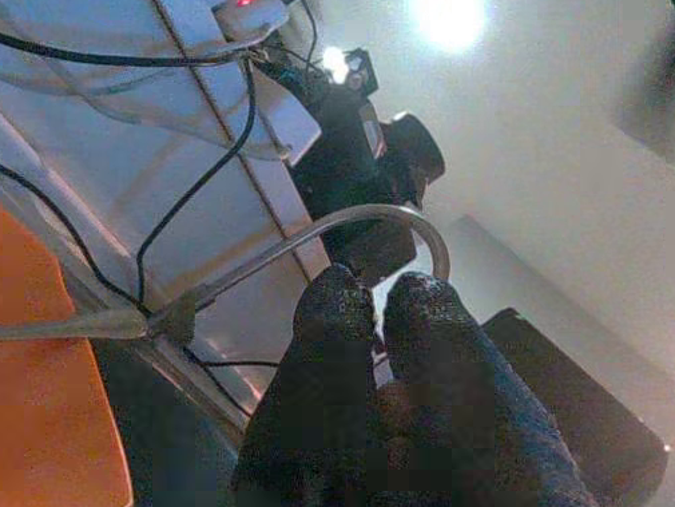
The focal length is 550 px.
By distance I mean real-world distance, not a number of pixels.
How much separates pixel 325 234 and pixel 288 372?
635 mm

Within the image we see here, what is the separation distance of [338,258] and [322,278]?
615mm

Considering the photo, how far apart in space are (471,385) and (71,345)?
0.802 ft

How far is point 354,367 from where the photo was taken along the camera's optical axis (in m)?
0.069

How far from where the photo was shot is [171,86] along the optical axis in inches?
18.62

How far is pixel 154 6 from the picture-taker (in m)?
0.426

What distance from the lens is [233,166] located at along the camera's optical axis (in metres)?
0.561

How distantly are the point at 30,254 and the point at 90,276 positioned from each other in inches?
11.05

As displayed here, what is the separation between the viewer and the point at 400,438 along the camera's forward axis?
0.229 feet

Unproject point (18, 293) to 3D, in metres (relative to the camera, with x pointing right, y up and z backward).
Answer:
(-0.154, -0.019, -0.256)

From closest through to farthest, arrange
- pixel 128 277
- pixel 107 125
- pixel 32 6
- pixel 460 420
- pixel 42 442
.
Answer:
pixel 460 420 → pixel 42 442 → pixel 32 6 → pixel 107 125 → pixel 128 277

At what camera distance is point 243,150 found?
0.542 meters

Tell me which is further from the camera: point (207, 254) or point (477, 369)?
point (207, 254)

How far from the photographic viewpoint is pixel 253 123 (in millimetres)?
520

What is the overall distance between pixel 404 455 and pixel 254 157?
1.654 feet

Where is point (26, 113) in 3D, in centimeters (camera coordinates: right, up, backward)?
(-25.9, 11.7, -44.2)

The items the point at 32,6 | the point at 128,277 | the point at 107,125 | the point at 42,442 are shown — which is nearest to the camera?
the point at 42,442

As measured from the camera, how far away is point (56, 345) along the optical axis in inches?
10.07

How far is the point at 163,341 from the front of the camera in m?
0.645

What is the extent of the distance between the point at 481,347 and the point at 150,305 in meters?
0.590

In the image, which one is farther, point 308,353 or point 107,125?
point 107,125

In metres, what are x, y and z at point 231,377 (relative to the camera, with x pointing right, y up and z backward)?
(-0.154, -0.182, -0.787)

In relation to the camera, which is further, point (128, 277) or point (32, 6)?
point (128, 277)
